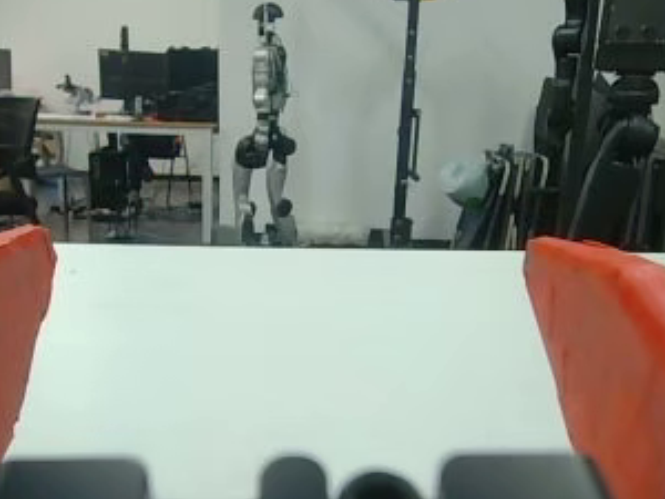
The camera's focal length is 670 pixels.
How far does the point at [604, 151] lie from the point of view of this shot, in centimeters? 196.5 centimeters.
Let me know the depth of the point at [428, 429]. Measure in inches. 12.7 inches.
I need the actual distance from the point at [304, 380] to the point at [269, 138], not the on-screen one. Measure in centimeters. 248.4 centimeters.
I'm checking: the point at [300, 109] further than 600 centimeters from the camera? No.
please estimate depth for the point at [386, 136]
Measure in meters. 3.125 meters.
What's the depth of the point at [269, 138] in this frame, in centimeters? 278.6 centimeters.
